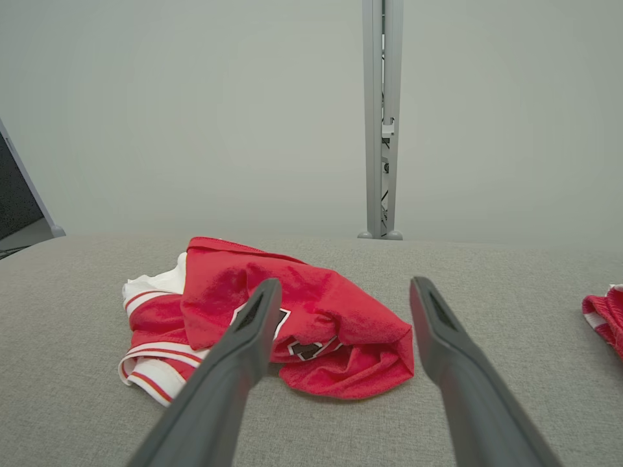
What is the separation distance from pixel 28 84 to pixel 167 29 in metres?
0.42

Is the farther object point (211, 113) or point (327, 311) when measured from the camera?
point (211, 113)

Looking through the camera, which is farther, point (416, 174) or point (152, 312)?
point (416, 174)

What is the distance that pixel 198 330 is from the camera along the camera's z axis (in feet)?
0.87

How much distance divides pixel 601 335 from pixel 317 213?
2.047 ft

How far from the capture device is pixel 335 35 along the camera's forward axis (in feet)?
2.08

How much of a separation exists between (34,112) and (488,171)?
1.12 meters

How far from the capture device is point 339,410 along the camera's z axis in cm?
22.7

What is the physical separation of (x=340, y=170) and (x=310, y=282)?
0.53 meters

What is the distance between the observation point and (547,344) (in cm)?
26.0

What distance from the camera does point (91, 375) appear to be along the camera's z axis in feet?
0.95

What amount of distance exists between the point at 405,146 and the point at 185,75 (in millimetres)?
501

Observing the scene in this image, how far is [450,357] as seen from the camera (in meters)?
0.07

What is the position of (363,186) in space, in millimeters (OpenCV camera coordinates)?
(120, -109, 751)

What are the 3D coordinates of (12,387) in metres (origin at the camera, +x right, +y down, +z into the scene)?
(-0.269, 0.138, 0.289)

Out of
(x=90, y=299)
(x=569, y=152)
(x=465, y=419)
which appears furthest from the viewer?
(x=569, y=152)

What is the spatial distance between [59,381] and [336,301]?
0.26 meters

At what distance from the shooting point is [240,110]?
746 mm

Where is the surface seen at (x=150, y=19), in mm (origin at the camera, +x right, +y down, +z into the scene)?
(-327, -436, 707)

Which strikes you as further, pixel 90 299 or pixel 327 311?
pixel 90 299

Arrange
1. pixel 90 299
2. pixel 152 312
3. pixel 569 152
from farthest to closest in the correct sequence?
pixel 569 152 > pixel 90 299 > pixel 152 312

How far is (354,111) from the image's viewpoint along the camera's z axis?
26.95 inches

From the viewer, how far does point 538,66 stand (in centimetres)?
56.3
